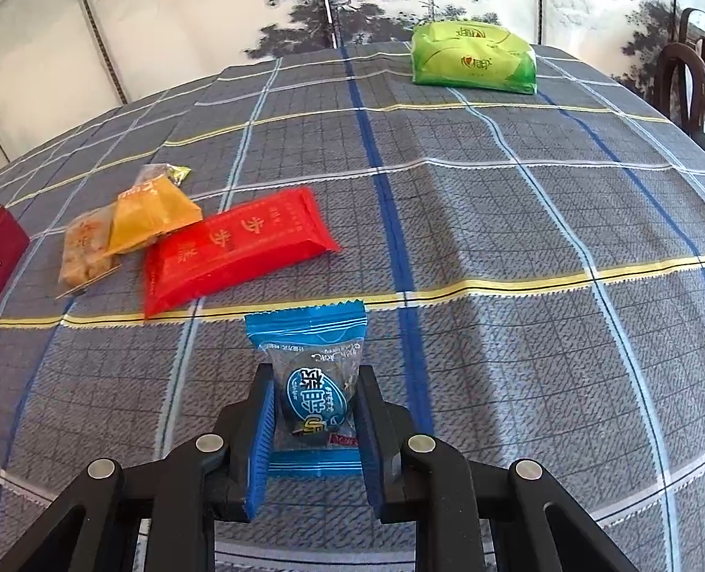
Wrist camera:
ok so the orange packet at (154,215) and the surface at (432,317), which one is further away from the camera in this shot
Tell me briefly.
I think the orange packet at (154,215).
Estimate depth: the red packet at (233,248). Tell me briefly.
Roughly 0.181 m from the viewpoint.
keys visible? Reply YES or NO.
NO
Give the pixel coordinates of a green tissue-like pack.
(473,55)
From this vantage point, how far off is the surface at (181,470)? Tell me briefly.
About 0.064 m from the camera.
